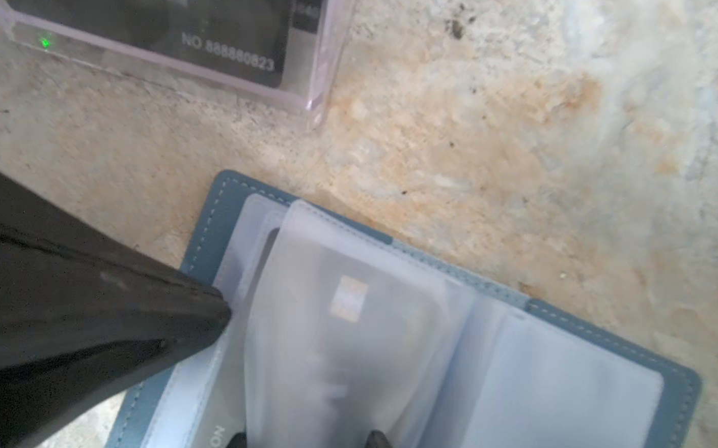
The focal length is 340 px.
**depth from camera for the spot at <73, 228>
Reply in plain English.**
Around 2.2 inches.

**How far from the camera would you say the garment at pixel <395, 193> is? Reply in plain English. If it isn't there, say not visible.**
not visible

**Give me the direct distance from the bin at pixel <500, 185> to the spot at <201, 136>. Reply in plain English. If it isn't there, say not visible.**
not visible

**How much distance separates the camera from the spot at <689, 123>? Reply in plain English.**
That's 5.3 inches.

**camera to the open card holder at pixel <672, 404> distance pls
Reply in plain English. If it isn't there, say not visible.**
About 4.6 inches from the camera.

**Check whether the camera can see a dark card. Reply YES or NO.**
YES.

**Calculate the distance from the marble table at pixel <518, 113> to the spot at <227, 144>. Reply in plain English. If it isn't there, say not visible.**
Straight line: 3.7 inches.

